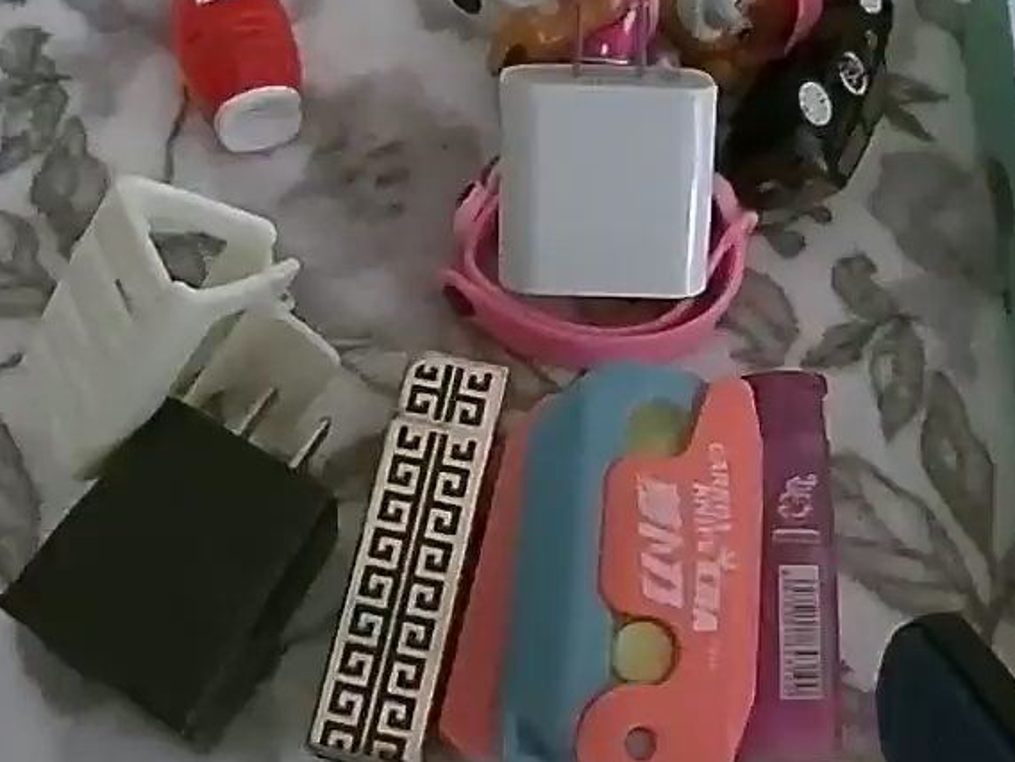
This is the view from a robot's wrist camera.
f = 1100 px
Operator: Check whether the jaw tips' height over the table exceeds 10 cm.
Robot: nope
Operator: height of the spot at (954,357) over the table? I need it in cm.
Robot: 0.0
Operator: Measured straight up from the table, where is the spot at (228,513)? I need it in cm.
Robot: 2.5
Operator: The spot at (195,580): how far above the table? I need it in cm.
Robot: 2.6
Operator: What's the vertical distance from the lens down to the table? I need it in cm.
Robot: 20.4
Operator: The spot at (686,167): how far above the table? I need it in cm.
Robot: 3.9
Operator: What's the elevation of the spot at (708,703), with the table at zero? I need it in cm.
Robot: 3.8
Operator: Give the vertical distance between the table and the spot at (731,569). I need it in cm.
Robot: 3.7
